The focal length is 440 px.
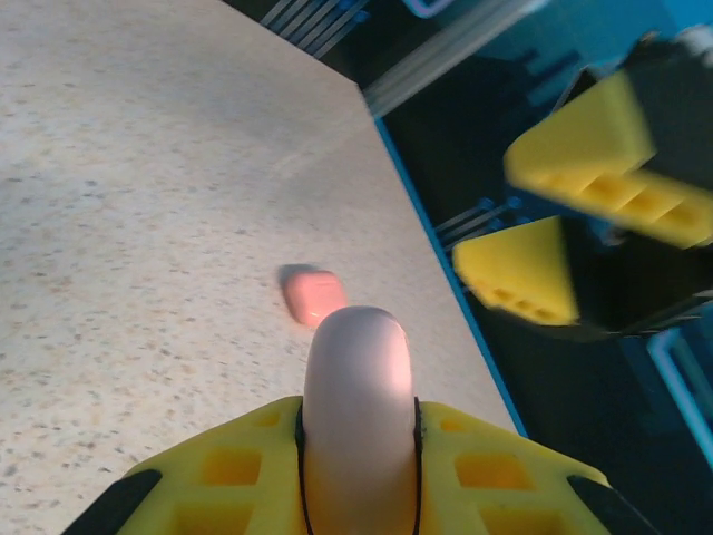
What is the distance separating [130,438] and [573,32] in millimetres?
724

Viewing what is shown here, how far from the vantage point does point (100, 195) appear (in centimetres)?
24.7

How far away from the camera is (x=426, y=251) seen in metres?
0.643

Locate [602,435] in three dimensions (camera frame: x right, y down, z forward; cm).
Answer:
(35.6, 24.4, 62.3)

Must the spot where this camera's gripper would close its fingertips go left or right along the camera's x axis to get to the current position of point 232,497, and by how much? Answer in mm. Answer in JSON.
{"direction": "left", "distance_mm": 19}

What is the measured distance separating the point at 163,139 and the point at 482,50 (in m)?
0.567

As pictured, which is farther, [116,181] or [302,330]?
[302,330]

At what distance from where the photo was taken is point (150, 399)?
0.220 m

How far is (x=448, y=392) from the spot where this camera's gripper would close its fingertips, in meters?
0.430

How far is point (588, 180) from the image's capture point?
132 millimetres

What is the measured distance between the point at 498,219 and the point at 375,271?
0.976 ft

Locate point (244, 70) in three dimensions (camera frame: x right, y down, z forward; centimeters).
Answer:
(-11.5, -20.1, 44.3)

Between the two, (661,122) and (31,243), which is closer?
(661,122)

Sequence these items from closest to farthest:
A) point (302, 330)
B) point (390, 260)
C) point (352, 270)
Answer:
point (302, 330) → point (352, 270) → point (390, 260)

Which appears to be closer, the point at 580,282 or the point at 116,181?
the point at 580,282

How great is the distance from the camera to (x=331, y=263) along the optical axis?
416 mm

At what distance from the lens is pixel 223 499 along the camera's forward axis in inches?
2.44

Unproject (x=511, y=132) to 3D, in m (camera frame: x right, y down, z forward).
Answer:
(0.241, -0.209, 0.669)

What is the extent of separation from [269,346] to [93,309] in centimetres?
11.8

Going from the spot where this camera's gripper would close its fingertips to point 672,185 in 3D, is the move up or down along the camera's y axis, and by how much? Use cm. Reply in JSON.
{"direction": "up", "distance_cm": 5.7}

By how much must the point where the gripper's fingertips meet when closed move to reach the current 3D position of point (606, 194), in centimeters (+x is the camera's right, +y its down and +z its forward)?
(7.8, -5.7, 4.3)

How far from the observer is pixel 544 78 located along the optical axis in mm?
642

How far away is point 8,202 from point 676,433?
2.461 feet

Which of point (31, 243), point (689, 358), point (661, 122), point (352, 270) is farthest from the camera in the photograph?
point (689, 358)

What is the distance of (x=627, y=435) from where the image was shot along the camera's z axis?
607 mm

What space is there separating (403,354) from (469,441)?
0.060 feet

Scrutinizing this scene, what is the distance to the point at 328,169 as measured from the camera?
1.638 feet
